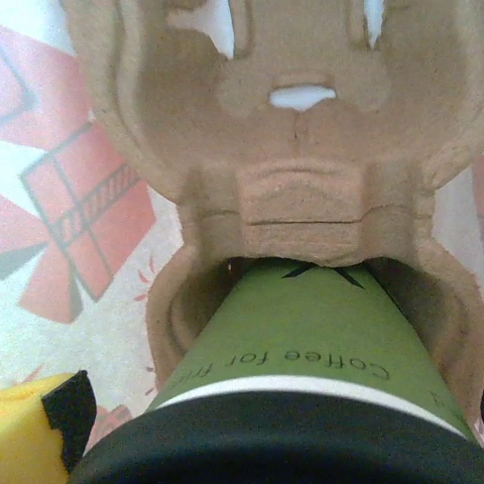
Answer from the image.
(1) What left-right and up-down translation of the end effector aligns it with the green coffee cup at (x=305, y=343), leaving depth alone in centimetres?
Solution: Shift it 0.3 cm right and 2.6 cm up.
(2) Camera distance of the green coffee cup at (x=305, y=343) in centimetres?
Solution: Close to 6.9 cm.
